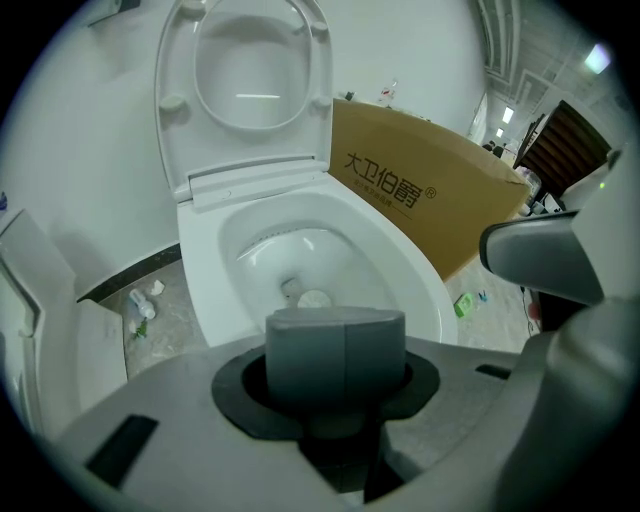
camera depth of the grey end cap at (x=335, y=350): 59 millimetres
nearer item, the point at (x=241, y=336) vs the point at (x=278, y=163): The point at (x=241, y=336)
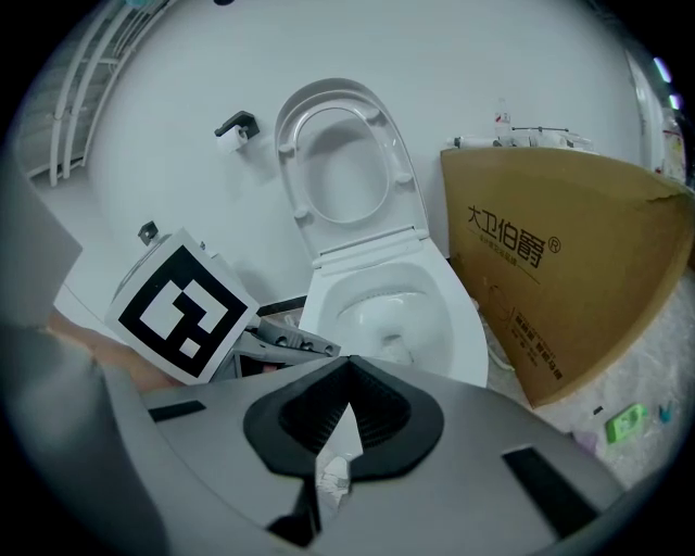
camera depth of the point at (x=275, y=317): 1150 millimetres
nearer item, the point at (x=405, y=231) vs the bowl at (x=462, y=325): The bowl at (x=462, y=325)
